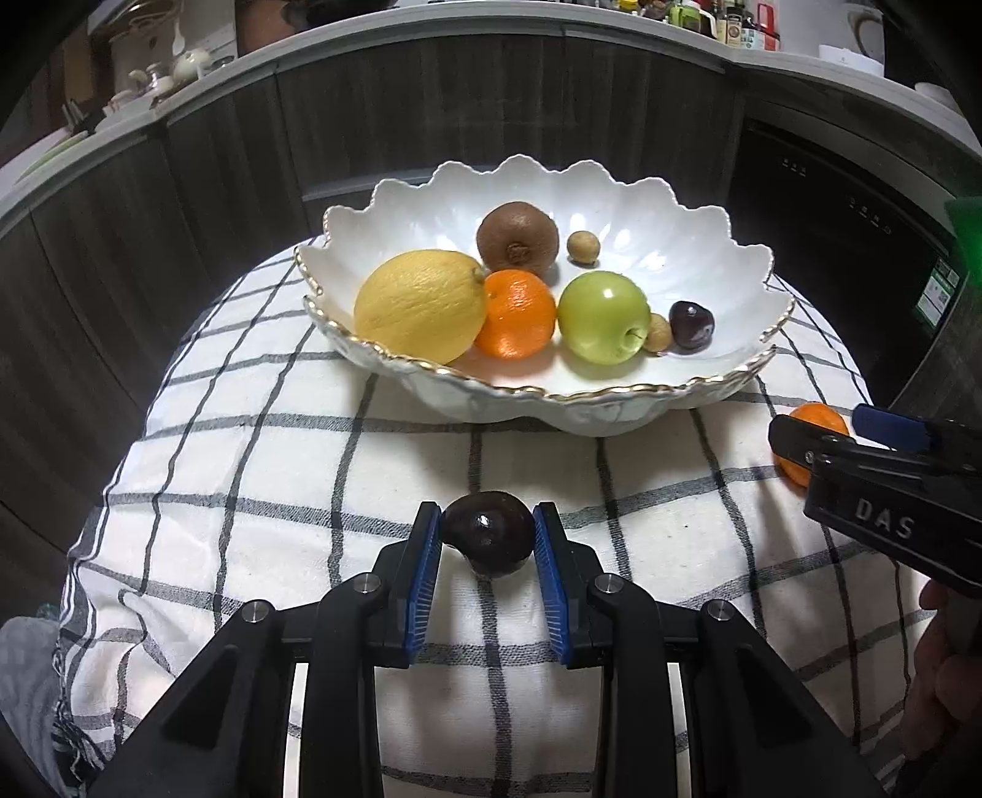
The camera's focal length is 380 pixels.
far object the green apple vs the dark plum: green apple
straight-line distance the dark plum at (490, 532) to the kiwi at (517, 236) (centimetres): 18.2
the white scalloped bowl/the lemon closer to camera: white scalloped bowl
the dark plum width estimate (centimetres): 2.8
viewer distance to the kiwi (centimetres): 21.4
distance between the lemon at (421, 305) and the white scalloped bowl at (619, 412) (centimetres): 8.3
